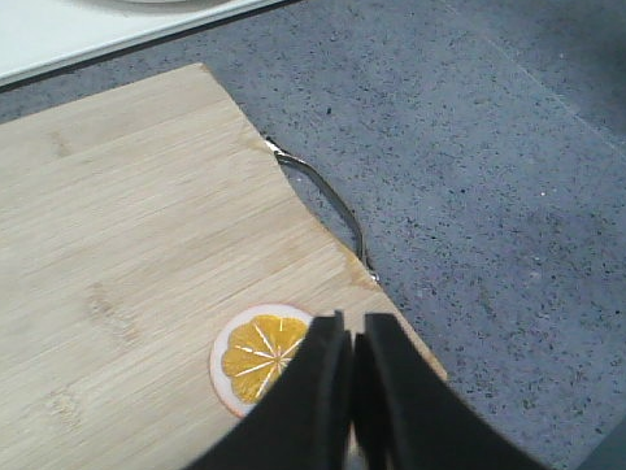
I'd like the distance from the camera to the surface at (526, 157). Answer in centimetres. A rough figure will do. The surface at (526, 157) sits about 41 centimetres away.
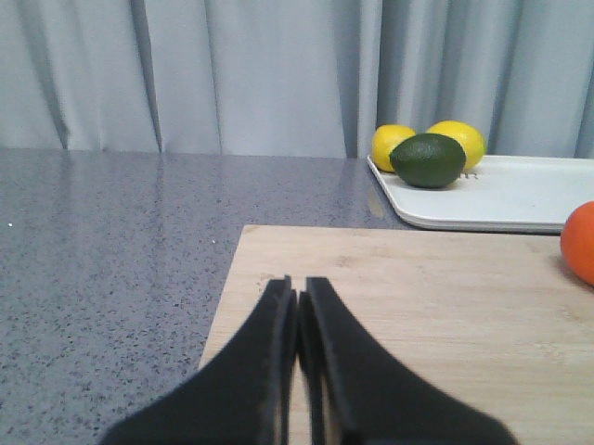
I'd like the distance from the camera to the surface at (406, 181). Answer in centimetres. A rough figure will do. The surface at (406, 181) sits about 55 centimetres away.
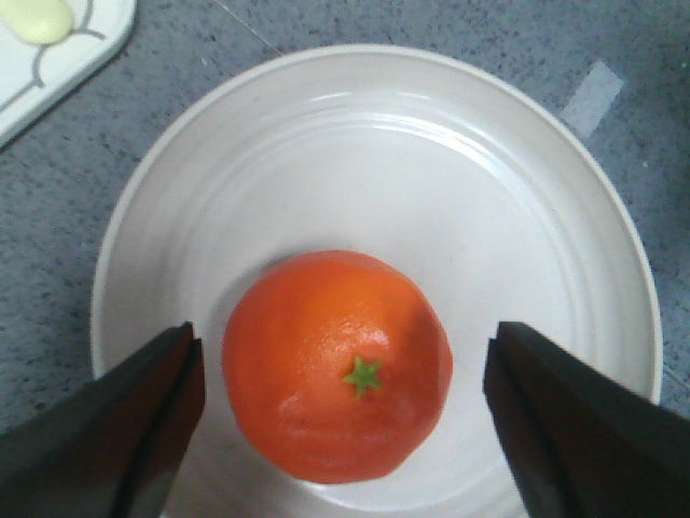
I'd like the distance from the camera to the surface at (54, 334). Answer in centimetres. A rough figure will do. The surface at (54, 334) sits about 18 centimetres away.
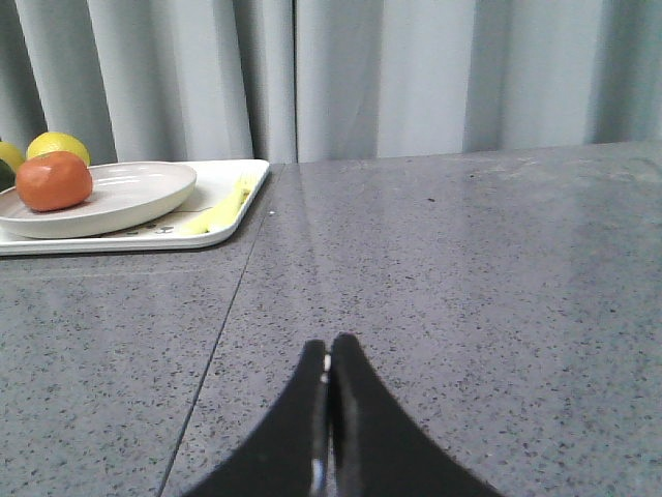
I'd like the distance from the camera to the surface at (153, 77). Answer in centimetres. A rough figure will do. The surface at (153, 77) sits about 71 centimetres away.
